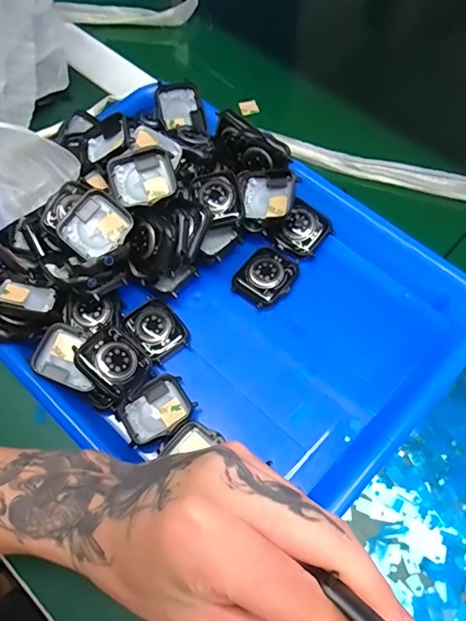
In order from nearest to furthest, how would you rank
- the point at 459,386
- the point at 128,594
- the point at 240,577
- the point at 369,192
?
the point at 240,577
the point at 128,594
the point at 459,386
the point at 369,192

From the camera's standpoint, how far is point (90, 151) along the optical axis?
1.168 ft

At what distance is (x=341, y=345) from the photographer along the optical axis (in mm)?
312

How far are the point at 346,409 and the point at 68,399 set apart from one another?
0.181 meters

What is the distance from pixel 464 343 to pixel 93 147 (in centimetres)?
29.9

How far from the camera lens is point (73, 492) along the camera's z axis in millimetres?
193

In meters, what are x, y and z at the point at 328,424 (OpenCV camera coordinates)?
(0.062, 0.075, 0.287)

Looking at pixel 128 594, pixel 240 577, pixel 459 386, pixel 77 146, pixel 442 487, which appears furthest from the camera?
pixel 77 146

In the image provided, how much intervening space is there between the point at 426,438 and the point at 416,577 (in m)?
0.082

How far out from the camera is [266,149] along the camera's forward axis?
337mm

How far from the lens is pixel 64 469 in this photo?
20.7cm

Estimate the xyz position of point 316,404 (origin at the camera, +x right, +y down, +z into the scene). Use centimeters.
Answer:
(5.5, 6.3, 29.5)

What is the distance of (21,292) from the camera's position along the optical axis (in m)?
0.315

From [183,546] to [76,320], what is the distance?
0.666ft

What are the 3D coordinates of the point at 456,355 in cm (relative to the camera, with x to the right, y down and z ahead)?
(13.9, 2.9, 27.9)

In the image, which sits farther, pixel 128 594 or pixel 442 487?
pixel 442 487

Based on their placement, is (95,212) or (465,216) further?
(465,216)

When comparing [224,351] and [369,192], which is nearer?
[224,351]

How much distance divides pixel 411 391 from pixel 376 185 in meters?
0.190

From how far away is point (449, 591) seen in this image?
242mm

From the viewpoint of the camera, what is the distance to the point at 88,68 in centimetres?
42.9

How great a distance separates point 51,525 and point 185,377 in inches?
5.41

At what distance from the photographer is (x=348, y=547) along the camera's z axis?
0.152m
